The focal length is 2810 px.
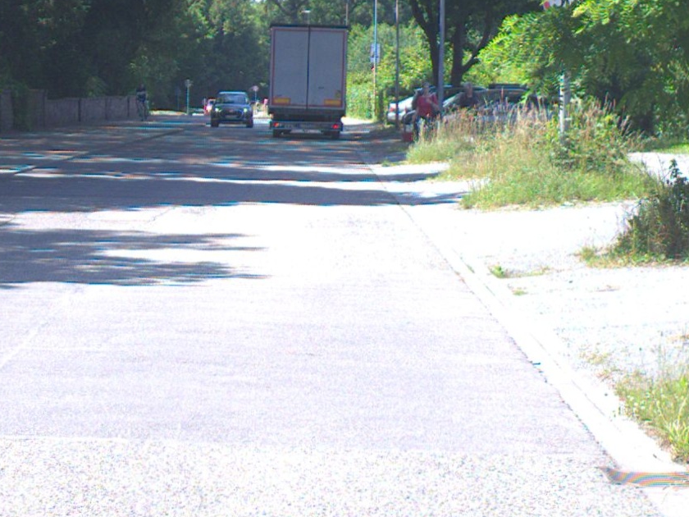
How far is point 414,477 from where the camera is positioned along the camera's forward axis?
11262mm

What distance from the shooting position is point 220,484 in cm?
1080

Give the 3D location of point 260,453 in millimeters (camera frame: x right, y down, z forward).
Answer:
(-355, 819, 11919)

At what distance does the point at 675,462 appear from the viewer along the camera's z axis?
480 inches

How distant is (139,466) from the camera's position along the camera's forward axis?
11.3 meters

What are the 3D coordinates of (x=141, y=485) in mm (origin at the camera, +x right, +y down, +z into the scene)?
(-770, 853, 10675)

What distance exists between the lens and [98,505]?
1017 centimetres

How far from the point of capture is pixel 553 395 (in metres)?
14.8

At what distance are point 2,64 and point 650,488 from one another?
68939mm

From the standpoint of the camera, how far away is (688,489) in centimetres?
1130

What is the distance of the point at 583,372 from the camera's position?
1637 centimetres

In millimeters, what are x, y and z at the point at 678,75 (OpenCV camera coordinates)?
(2944, -1599, 24797)

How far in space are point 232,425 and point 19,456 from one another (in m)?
1.56

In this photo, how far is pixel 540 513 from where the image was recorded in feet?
33.8

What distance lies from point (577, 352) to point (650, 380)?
201 cm
